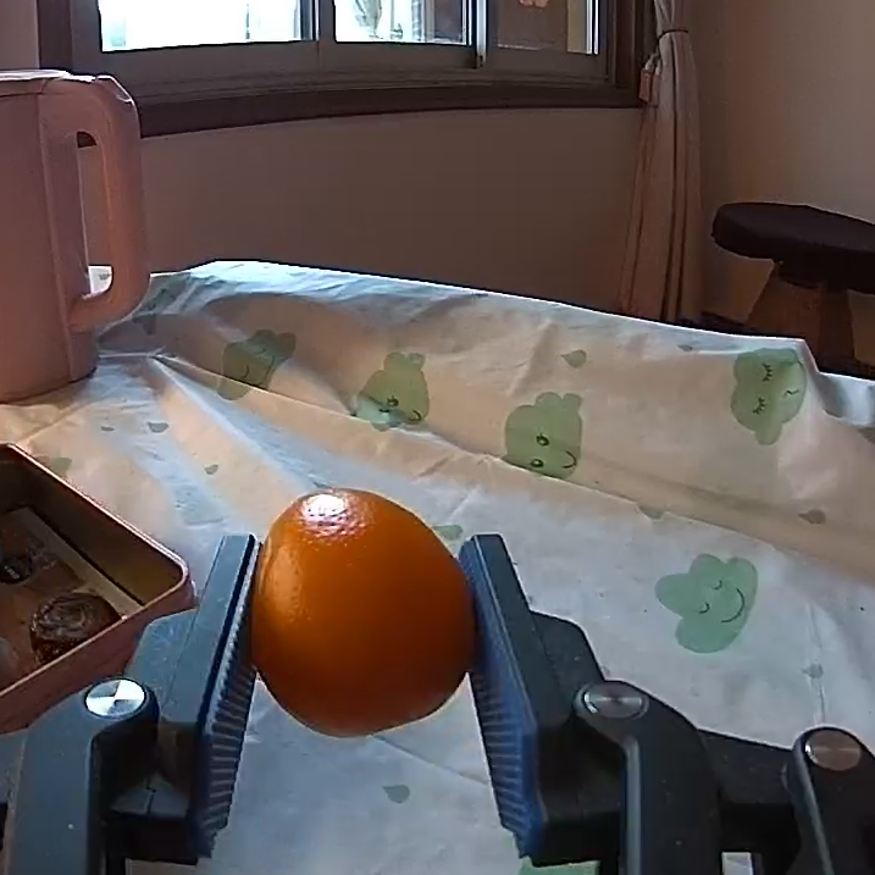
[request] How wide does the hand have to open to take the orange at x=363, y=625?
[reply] 3.1 centimetres
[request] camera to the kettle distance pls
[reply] 45.9 centimetres
